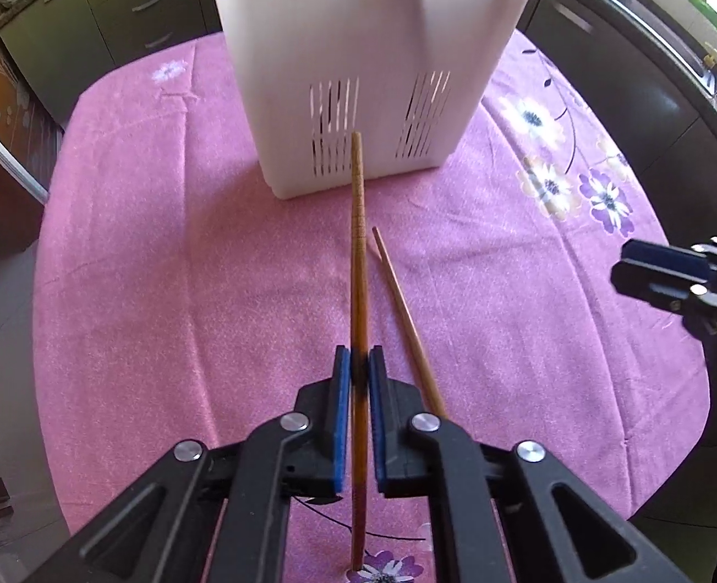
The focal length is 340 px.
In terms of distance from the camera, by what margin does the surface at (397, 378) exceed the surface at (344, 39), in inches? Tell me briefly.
The surface at (397, 378) sits 3.2 inches further back.
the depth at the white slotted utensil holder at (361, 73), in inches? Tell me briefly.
It's roughly 5.1 inches from the lens.
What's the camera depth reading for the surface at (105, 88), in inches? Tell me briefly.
Looks like 9.9 inches.
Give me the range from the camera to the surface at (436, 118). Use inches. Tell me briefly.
Depth: 6.9 inches.
